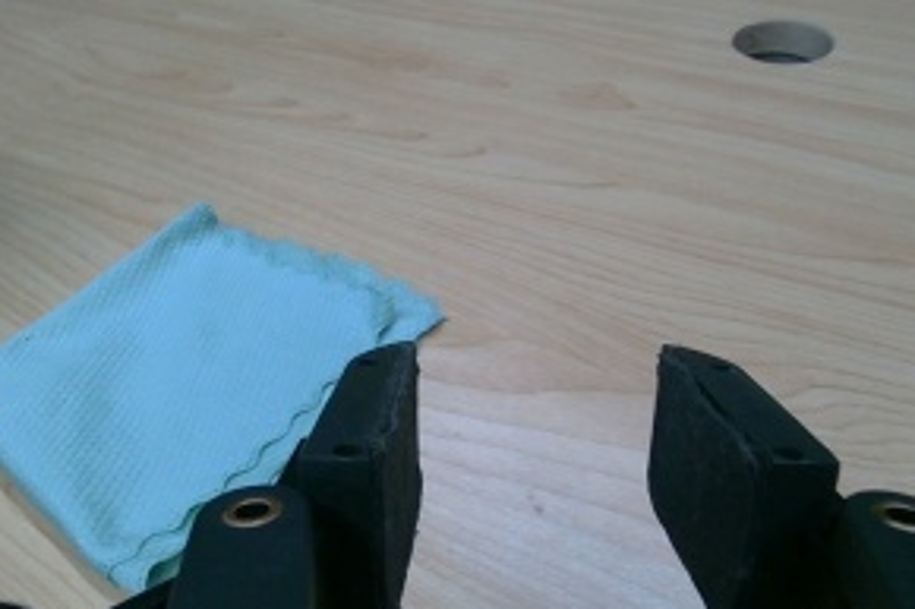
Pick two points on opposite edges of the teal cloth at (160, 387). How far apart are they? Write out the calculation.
Real span ~ 12.9 cm
Edges: (32, 501), (314, 252)
Apparent span = sqrt((314 - 32)**2 + (501 - 252)**2) = 376 px
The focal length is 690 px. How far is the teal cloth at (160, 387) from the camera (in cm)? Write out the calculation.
Distance = focal length * real span / apparent span = 690 * 12.9 / 376 = 23.7 cm
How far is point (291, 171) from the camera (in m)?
0.322
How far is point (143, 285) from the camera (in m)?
0.273
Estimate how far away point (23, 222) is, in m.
0.317
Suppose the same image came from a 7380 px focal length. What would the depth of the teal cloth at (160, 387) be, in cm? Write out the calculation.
Distance = focal length * real span / apparent span = 7380 * 12.9 / 376 = 253.2 cm
